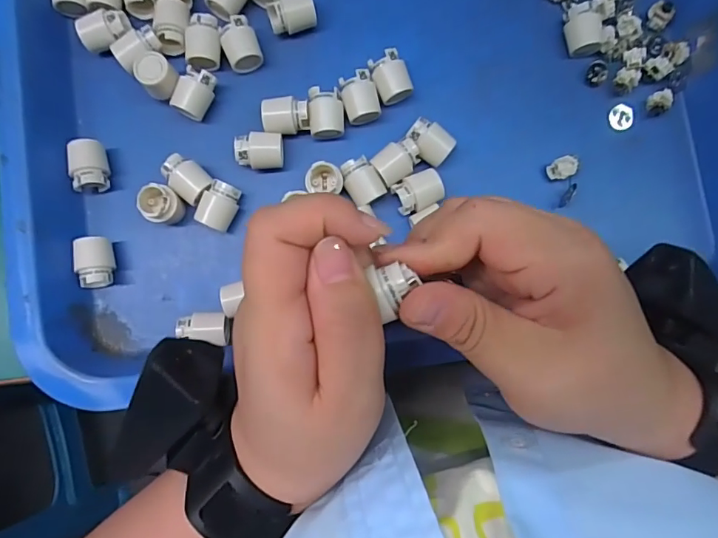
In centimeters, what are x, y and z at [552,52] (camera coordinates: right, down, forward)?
(12.3, -13.8, 31.0)

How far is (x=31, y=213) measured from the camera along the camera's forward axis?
263 mm

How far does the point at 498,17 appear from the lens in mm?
309

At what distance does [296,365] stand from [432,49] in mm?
237

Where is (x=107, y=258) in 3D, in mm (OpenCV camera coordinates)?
(-148, -6, 286)

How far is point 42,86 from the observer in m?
0.28

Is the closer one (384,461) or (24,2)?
(384,461)

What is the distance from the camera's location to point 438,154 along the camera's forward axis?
11.23 inches

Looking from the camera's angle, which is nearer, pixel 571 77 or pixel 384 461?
pixel 384 461

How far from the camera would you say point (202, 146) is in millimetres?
302

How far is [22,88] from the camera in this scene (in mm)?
270

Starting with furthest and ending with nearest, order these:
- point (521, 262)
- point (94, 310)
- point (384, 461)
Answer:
1. point (94, 310)
2. point (384, 461)
3. point (521, 262)

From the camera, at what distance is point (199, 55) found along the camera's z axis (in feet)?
0.95

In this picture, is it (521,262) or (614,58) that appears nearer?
(521,262)

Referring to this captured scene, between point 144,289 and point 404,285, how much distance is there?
0.19 meters

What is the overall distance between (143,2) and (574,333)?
11.97 inches

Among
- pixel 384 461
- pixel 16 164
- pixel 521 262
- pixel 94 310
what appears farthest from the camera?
pixel 94 310

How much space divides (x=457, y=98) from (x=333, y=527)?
0.25 meters

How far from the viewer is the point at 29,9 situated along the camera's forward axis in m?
0.28

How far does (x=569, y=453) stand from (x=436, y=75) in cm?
22.7

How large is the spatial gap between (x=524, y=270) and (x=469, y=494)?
0.09 metres

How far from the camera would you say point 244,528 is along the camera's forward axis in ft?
0.65

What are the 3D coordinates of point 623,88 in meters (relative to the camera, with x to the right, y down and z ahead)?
(0.167, -0.114, 0.308)
